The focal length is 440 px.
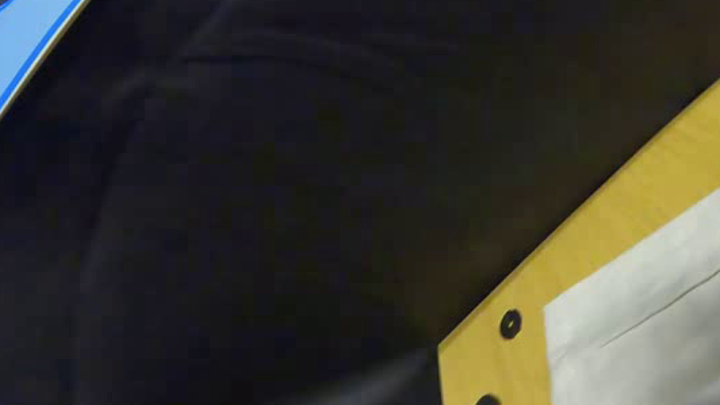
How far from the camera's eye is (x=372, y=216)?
0.779 feet

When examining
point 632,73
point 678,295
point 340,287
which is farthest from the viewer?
point 340,287

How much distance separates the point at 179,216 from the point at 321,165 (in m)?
0.078

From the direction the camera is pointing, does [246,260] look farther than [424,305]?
No

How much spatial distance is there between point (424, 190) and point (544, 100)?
0.271ft

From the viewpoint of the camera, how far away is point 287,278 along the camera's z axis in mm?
253

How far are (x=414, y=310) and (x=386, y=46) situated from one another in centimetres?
20.6

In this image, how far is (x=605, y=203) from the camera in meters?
0.253

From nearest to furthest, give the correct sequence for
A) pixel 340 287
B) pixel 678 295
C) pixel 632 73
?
pixel 678 295, pixel 632 73, pixel 340 287

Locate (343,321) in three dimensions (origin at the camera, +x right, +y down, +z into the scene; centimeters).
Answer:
(-1.4, 9.0, 28.8)

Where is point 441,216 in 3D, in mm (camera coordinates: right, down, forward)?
(47, 9, 246)

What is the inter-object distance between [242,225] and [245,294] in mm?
56

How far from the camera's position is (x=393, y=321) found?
30.1 cm

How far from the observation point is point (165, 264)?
228 millimetres

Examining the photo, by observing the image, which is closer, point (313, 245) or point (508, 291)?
point (313, 245)

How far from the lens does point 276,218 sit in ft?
0.744

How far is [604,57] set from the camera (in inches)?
7.45

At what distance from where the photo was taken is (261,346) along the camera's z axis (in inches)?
11.17

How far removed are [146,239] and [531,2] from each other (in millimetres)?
222

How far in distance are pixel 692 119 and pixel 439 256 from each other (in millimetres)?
198

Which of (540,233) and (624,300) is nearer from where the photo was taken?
(624,300)

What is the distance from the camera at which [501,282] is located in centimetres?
31.1

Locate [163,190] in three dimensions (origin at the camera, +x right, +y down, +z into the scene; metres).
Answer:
(-0.099, -0.013, 0.202)
